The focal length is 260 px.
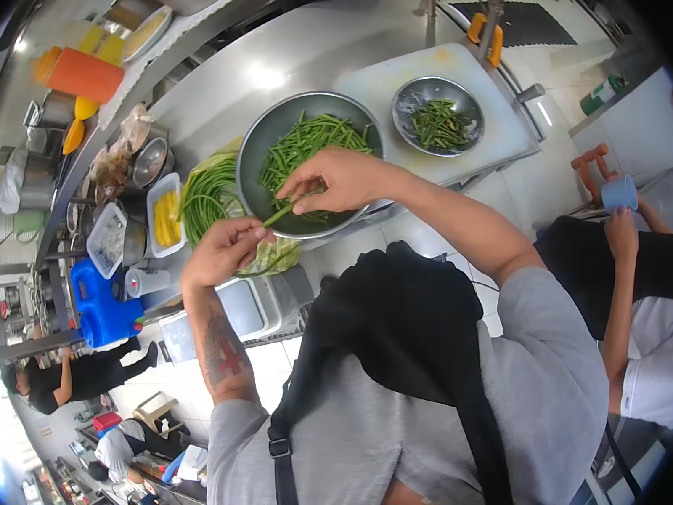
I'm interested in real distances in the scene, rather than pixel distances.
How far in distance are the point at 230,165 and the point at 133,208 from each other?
408 mm

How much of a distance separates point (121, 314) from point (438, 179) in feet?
3.41

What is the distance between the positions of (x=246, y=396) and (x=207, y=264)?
253 millimetres

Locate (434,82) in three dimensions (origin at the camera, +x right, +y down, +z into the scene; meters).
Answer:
(0.211, -0.355, 0.424)

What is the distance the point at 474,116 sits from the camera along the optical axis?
42.8cm

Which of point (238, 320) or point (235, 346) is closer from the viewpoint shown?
point (235, 346)

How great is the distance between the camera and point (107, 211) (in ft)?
1.82

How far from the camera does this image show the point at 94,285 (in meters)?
0.57

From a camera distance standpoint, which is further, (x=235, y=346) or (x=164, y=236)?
(x=164, y=236)

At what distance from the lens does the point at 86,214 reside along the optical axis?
28.19 inches

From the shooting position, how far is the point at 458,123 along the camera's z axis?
45.5 cm

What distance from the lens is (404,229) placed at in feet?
4.67

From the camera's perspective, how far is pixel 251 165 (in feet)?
1.75

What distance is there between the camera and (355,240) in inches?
52.48

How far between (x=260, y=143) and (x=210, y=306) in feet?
1.27

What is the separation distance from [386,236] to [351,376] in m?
1.17

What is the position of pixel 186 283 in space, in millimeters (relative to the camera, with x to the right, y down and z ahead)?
(-202, 40, 303)

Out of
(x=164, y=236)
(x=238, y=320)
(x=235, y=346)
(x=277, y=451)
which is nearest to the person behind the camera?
(x=277, y=451)

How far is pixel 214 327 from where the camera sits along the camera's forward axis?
34.7 centimetres

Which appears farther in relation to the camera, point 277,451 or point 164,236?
point 164,236

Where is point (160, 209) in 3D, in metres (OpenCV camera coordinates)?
(-0.507, -0.130, 0.615)

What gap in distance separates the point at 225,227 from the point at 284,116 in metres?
0.34

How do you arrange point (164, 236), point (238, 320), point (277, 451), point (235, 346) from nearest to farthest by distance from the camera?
point (277, 451) < point (235, 346) < point (164, 236) < point (238, 320)
